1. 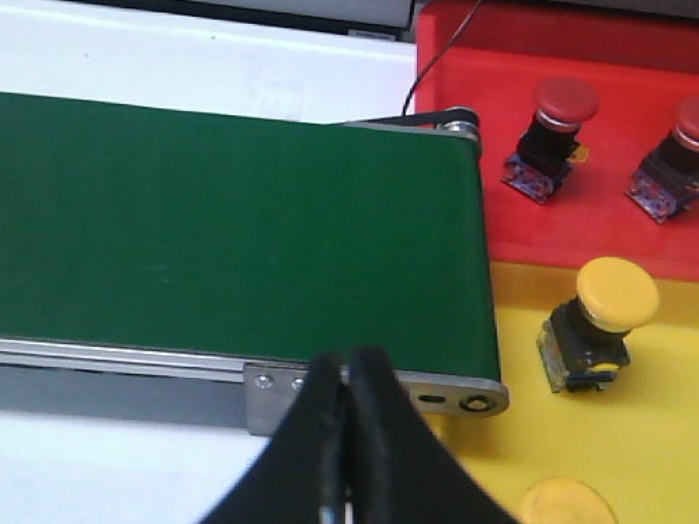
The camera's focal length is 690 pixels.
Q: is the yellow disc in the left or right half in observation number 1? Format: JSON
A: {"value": "right"}
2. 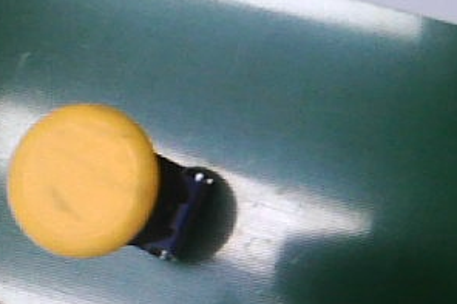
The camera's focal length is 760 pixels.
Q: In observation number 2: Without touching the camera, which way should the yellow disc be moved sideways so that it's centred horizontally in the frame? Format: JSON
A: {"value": "right"}
